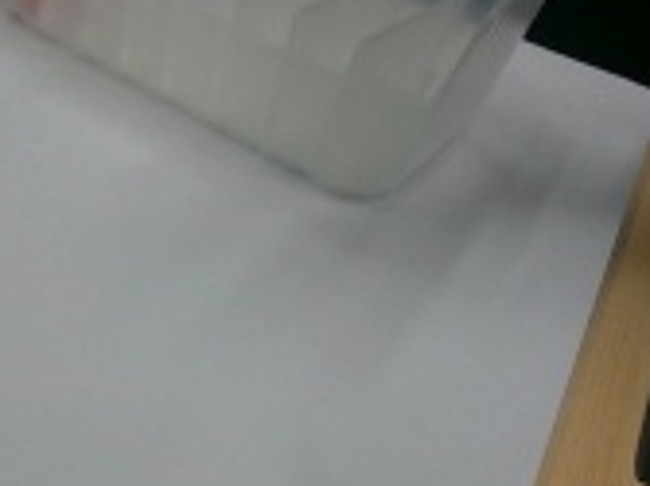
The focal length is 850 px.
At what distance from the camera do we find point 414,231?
0.36 metres

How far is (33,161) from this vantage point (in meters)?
0.32

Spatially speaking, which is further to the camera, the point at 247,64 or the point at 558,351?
the point at 247,64

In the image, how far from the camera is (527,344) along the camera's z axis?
1.056 feet

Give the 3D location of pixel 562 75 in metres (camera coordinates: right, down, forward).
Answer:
(0.141, -0.101, 0.559)

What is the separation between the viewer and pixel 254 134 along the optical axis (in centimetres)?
36.6

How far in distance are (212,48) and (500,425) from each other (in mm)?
187

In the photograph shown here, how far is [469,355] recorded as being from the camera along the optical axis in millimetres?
305

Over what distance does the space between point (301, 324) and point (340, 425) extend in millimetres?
44

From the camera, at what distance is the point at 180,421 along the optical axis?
237mm

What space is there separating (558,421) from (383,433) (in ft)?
0.28

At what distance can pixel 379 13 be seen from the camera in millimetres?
414

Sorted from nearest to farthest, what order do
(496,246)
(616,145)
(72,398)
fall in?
1. (72,398)
2. (496,246)
3. (616,145)

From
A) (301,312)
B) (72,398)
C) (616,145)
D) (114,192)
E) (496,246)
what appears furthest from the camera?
(616,145)

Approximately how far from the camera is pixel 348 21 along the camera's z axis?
378 mm

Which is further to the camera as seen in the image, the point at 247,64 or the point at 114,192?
the point at 247,64

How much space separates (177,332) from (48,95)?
0.497ft

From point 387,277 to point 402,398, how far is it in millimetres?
63

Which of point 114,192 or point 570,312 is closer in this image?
point 114,192

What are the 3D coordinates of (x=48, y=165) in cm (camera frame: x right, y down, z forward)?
(-10.7, -3.1, 31.7)

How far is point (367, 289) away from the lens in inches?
12.48

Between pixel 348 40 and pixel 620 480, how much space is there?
0.20 metres

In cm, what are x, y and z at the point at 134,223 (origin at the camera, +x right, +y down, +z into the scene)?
(-7.0, -0.7, 30.4)
